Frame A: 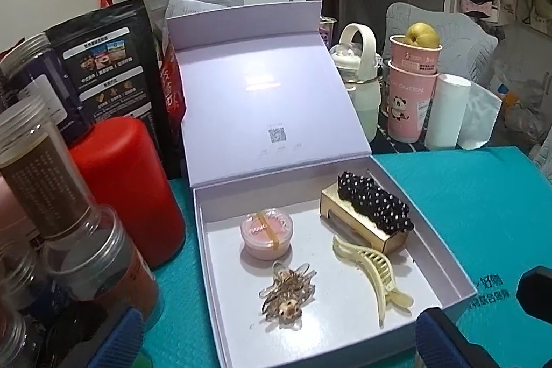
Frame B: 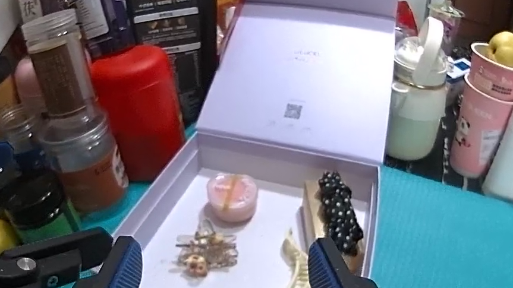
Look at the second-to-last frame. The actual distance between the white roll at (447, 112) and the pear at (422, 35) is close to 13.3 centimetres.
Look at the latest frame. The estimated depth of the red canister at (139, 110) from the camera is 40.2 centimetres.
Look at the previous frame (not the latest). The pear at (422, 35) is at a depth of 40.7 centimetres.
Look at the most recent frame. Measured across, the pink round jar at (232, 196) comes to 5.2 centimetres.
